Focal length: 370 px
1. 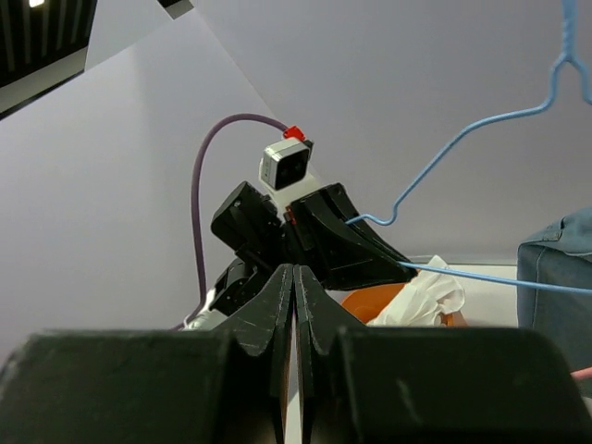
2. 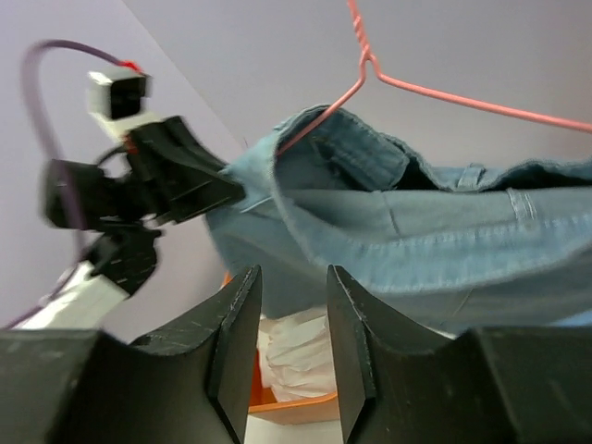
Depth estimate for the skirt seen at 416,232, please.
approx. 24.3 centimetres
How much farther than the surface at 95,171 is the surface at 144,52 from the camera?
approx. 44.3 centimetres
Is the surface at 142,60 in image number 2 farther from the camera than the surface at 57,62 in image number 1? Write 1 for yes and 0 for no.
0
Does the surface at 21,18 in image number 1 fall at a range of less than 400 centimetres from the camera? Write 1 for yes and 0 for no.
1
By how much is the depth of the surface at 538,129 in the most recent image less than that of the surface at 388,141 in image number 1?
25.2 centimetres
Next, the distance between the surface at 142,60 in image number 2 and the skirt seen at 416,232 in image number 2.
approx. 81.1 centimetres
